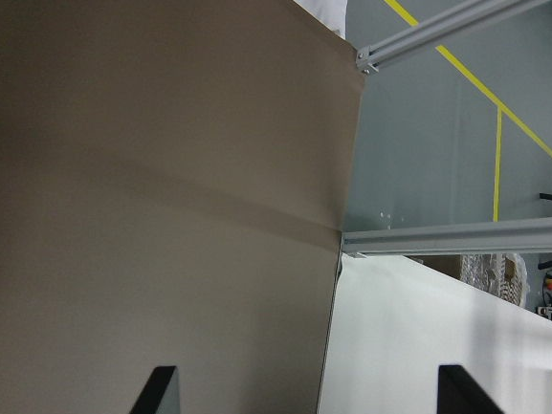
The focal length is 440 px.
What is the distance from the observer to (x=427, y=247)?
1.888ft

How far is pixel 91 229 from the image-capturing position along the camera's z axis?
0.440 m

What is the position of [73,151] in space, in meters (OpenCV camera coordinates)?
(-0.200, -0.055, 0.435)

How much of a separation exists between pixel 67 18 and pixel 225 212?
10.40 inches

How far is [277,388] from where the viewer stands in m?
0.576

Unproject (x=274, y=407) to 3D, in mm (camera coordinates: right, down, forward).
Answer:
(-3, 260, 570)

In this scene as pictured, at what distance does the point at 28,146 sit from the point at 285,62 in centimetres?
35.8

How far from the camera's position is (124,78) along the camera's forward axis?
1.558 feet

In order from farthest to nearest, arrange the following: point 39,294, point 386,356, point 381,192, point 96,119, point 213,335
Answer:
point 381,192
point 386,356
point 213,335
point 96,119
point 39,294

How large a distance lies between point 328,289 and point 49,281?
378 millimetres

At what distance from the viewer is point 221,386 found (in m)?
0.522

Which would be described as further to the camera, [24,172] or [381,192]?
[381,192]

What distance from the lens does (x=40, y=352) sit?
402 millimetres

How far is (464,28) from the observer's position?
56.3cm

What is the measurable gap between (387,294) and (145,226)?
1.455 feet

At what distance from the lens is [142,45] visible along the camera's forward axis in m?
0.491

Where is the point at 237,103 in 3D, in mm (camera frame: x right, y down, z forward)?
(-49, -132, 568)

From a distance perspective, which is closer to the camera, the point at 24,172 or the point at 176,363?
the point at 24,172

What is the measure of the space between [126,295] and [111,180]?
0.398 ft

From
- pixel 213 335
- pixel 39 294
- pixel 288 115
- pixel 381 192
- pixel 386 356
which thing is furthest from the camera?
pixel 381 192

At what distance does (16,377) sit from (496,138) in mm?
2976

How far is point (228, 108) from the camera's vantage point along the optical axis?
55.8cm

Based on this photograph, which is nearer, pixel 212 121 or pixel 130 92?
pixel 130 92
